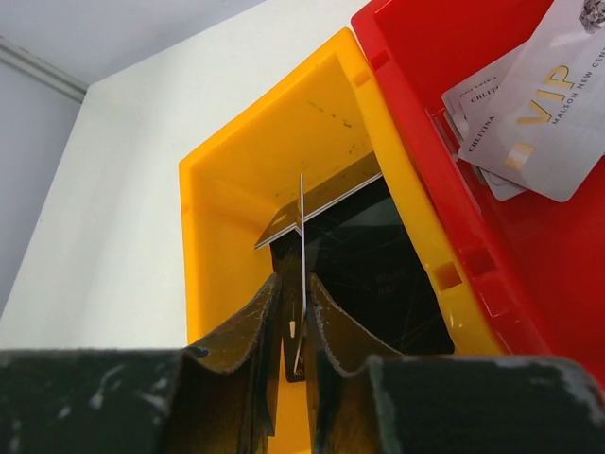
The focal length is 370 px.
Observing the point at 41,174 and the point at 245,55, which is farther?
the point at 41,174

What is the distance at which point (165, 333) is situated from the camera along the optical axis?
0.304 metres

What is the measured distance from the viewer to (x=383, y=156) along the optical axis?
0.130 m

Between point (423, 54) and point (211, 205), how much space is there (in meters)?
0.131

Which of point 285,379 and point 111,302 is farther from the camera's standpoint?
point 111,302

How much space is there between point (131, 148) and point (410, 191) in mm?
428

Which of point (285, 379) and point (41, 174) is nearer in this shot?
point (285, 379)

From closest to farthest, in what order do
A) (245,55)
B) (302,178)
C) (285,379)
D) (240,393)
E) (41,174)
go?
(240,393)
(285,379)
(302,178)
(245,55)
(41,174)

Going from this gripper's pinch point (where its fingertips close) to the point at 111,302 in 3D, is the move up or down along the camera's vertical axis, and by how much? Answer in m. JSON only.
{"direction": "down", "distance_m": 0.053}

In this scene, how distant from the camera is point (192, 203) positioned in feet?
0.642

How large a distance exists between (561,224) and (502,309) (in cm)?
7.8

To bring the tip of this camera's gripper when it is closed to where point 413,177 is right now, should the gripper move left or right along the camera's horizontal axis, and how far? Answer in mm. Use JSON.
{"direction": "right", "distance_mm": 40}

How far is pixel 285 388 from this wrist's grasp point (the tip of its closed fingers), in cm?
6.7

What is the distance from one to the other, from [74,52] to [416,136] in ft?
2.118

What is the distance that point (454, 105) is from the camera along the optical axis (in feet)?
0.611

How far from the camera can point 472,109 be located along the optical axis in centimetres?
17.8

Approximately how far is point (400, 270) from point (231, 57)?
309 millimetres

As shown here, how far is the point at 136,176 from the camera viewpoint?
42.6 cm

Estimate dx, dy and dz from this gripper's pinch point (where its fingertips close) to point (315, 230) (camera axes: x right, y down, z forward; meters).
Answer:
(0.011, -0.020, 0.060)

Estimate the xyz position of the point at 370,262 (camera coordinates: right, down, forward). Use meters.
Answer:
(0.033, 0.016, 0.181)

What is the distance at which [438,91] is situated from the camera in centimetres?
19.1

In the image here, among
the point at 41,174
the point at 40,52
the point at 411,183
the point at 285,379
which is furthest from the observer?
the point at 41,174

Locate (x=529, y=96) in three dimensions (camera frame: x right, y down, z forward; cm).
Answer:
(9.8, -5.8, 15.8)

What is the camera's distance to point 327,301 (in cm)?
11.1

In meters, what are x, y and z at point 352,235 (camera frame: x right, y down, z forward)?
(0.026, 0.003, 0.193)

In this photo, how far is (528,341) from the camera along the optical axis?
91 millimetres

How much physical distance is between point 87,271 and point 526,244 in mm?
443
